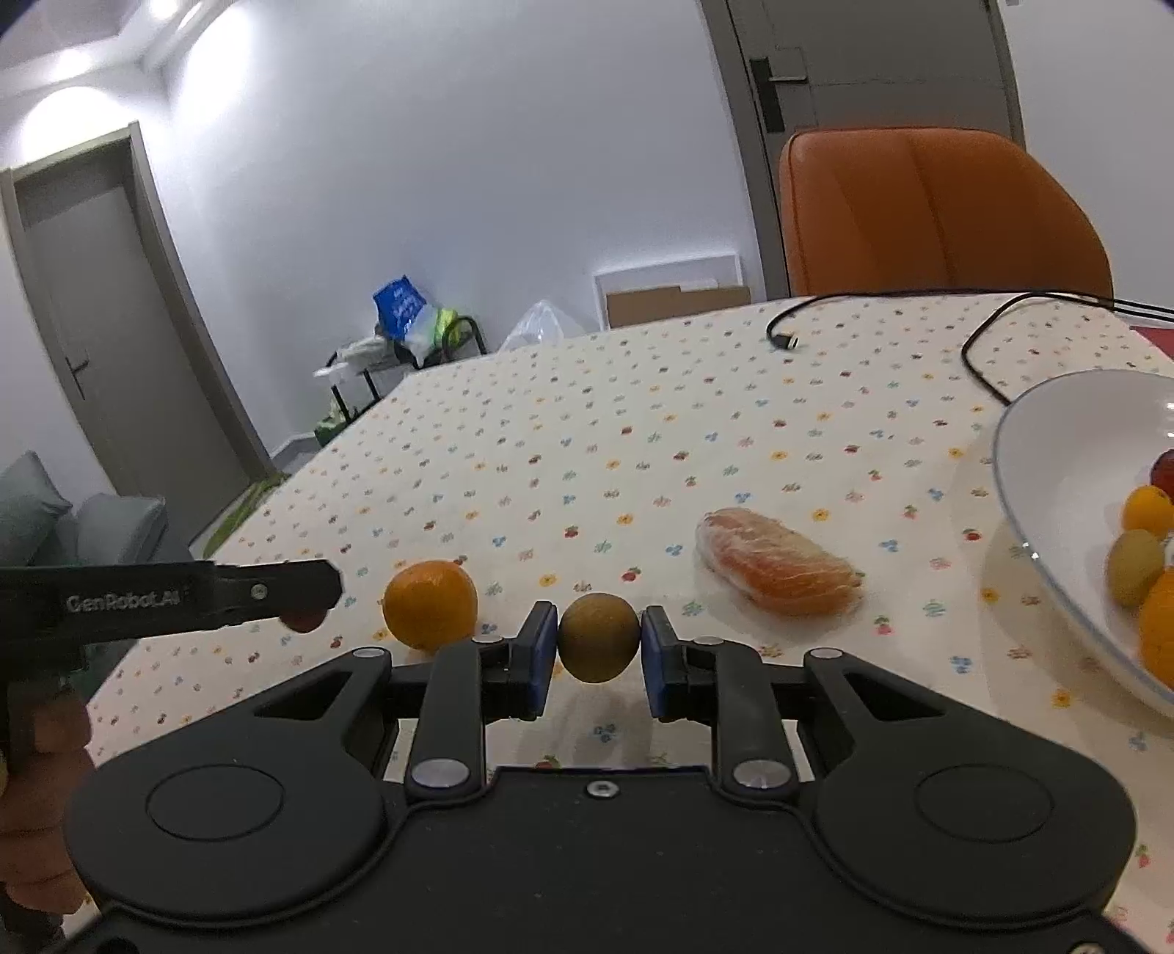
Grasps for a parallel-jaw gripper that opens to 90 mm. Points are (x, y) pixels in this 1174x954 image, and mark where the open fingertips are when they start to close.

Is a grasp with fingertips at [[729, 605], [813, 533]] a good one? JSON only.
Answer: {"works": true}

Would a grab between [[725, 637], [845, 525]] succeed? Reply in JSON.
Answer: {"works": true}

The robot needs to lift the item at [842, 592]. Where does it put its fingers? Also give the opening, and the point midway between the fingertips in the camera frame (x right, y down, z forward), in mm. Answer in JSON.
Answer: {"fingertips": [[718, 611], [819, 527]], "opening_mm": 55, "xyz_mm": [61, 29, 189]}

